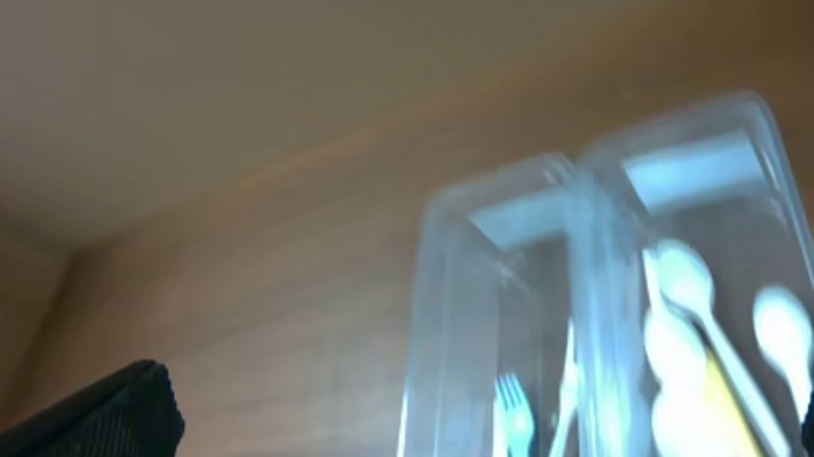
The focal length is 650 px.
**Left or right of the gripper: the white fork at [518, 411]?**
right

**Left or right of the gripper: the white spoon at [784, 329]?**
right

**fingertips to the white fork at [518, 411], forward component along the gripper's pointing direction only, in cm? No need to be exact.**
29 centimeters

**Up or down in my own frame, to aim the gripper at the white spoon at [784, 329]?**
down

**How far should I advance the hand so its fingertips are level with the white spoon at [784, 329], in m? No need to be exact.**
0.26 meters

